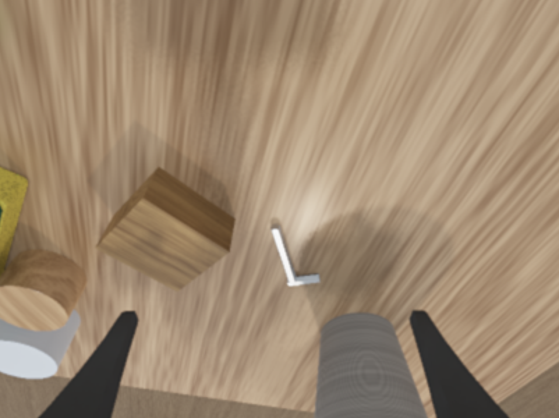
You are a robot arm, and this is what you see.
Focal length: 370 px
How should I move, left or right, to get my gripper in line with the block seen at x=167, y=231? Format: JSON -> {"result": "left"}
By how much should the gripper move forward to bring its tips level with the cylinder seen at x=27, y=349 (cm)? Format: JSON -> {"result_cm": 5.2}
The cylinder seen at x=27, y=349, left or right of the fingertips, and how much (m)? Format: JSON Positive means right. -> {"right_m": -0.163}
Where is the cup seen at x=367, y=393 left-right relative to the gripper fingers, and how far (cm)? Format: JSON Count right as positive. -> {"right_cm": 5.3}
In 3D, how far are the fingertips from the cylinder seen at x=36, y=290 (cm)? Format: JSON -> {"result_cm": 16.6}
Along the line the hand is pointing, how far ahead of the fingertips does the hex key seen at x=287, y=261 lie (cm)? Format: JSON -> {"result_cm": 7.7}
